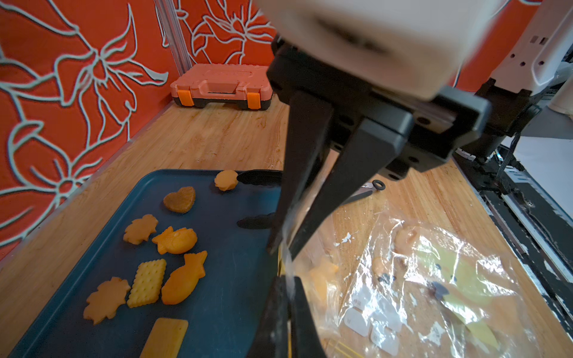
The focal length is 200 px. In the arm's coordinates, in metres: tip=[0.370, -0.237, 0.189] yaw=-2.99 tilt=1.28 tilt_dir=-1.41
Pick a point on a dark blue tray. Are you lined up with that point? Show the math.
Dark blue tray: pixel (221, 310)
Where the gripper would land, going straight down: (290, 286)
Gap right in the image ≈ -0.085 m
Gap up in the image ≈ 0.031 m, ignoring height (the point only appears below the landing spot because of the viewpoint)
Image right, in the arm's axes = (cos(yaw), sin(yaw)) = (cos(-2.99), sin(-2.99)) = (-0.989, -0.151)
Image up, in the arm's axes = (-sin(yaw), cos(yaw)) = (0.151, -0.989)
Move = gap right × image right + gap up × image up = -0.085 × (-0.989, -0.151) + 0.031 × (0.151, -0.989) = (0.089, -0.018) m
New position = tip + move = (0.370, -0.237) + (0.089, -0.018) = (0.459, -0.255) m
Distance to move = √(0.089² + (-0.018)²) = 0.091 m
Lined up (within 0.02 m)? 0.091 ≥ 0.02, so no
